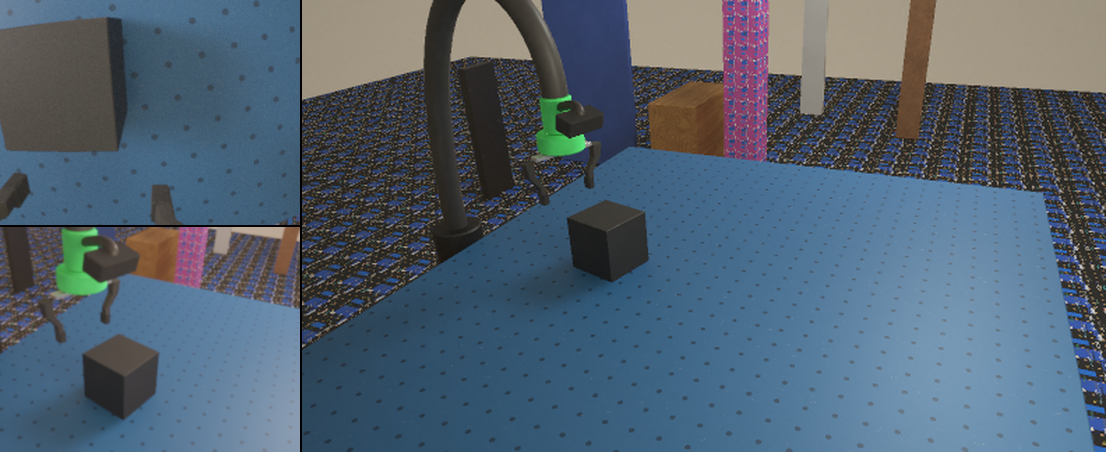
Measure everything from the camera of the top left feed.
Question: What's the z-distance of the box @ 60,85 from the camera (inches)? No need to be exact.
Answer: It's about 7 inches away.

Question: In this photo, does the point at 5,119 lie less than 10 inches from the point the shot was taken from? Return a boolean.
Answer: True

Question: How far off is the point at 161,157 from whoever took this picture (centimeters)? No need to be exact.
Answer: It's roughly 29 centimeters from the lens.

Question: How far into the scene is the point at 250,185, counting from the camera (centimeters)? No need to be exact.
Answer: Its depth is about 31 centimeters.

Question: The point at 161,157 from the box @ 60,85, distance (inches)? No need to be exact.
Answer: Looks like 6 inches.

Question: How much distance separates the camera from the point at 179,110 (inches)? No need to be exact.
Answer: 11 inches from the camera.

